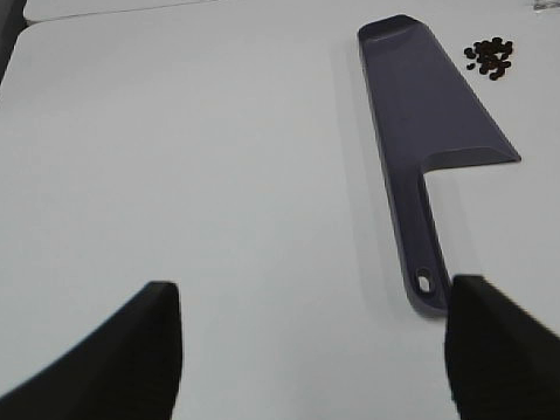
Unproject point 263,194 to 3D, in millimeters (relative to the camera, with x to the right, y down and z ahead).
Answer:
(-13, -13, 473)

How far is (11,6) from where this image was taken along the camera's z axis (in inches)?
29.61

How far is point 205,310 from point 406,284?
0.464 ft

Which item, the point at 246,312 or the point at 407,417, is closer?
the point at 407,417

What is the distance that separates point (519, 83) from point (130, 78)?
0.381 metres

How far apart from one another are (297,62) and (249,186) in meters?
0.168

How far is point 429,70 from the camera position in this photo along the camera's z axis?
1.777ft

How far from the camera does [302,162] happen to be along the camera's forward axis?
49.1 cm

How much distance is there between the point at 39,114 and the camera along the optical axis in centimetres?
56.8

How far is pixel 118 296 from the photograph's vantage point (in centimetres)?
43.1

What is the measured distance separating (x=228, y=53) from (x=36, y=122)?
0.647 ft

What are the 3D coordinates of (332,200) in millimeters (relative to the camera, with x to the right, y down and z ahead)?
(42, -7, 462)

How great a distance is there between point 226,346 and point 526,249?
0.731 feet

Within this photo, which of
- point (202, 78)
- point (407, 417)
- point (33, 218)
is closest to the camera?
point (407, 417)

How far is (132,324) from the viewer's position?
9.9cm

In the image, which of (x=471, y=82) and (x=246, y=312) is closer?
(x=246, y=312)

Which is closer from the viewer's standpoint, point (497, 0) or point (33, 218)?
point (33, 218)

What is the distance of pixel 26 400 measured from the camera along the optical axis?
80 mm

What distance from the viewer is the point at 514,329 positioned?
0.308ft

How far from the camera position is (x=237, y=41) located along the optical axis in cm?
60.9

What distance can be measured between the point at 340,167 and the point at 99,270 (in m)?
0.205

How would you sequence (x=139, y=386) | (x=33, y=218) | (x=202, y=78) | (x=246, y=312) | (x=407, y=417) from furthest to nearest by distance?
(x=202, y=78)
(x=33, y=218)
(x=246, y=312)
(x=407, y=417)
(x=139, y=386)

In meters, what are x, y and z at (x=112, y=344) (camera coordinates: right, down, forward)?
(-0.026, 0.021, 0.093)
